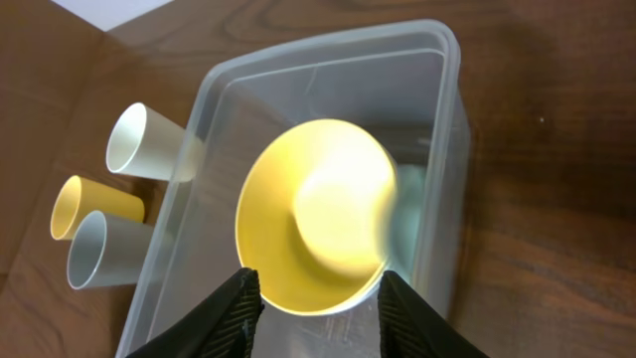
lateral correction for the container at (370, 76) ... 1.2 inches to the right
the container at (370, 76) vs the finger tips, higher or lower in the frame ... higher
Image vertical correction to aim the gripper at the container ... up
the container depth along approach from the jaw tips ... 4.5 inches
